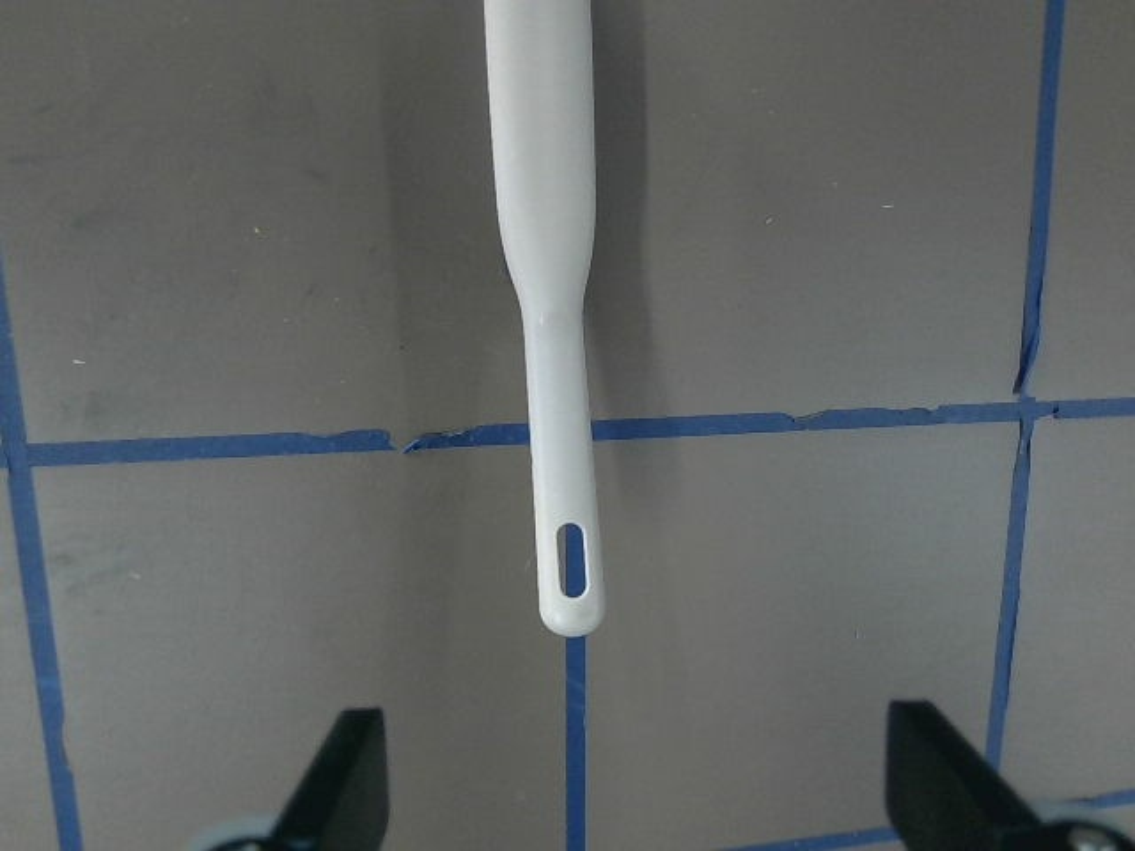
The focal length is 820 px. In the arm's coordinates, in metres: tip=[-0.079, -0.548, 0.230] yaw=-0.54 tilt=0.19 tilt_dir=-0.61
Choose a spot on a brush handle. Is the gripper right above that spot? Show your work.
Brush handle: at (538, 39)
Spot straight below the gripper: (531, 538)
Offset right in the picture: about 0.008 m
Offset up in the picture: about 0.181 m
Picture right, in the arm's axes = (cos(yaw), sin(yaw)) = (cos(-0.54), sin(-0.54)) = (0.858, -0.514)
Picture up, in the arm's axes = (-sin(yaw), cos(yaw)) = (0.514, 0.858)
Move = offset right * picture right + offset up * picture up = 0.008 * (0.858, -0.514) + 0.181 * (0.514, 0.858) = (0.100, 0.151) m
Target = tip + move = (-0.079, -0.548) + (0.100, 0.151) = (0.021, -0.397) m
Length of the move = sqrt(0.100^2 + 0.151^2) = 0.181 m
Lined up (within 0.02 m)? 0.181 >= 0.02, so no
